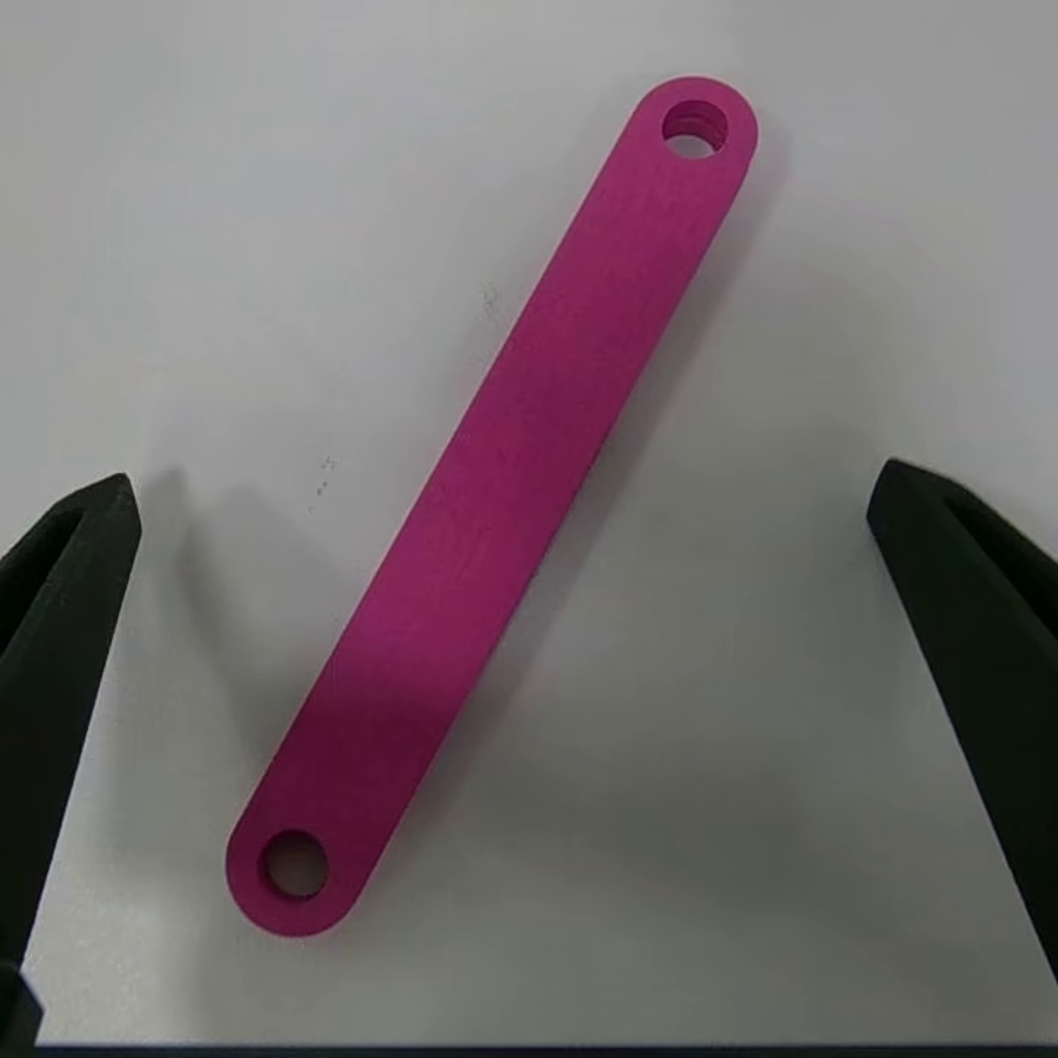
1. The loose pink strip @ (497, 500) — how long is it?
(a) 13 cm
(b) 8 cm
a
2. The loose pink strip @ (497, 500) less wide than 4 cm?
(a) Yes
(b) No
a
